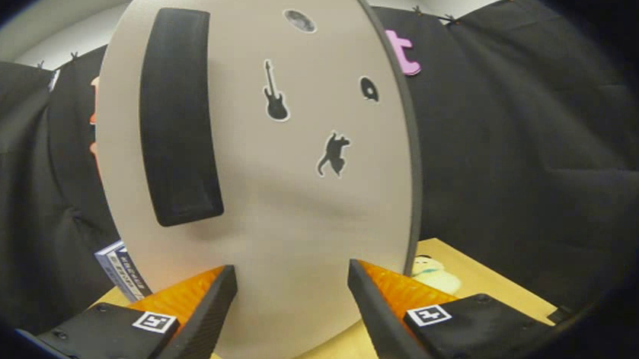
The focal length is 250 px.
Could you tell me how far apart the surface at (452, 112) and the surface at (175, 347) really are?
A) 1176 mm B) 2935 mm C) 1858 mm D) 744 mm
A
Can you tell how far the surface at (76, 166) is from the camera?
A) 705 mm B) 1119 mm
A
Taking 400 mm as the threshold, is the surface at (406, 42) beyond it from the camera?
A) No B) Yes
B
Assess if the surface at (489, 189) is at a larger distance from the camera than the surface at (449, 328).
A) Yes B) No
A
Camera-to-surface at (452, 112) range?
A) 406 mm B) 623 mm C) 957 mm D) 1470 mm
C
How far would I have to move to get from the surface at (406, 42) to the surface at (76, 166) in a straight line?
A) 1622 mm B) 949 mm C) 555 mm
A
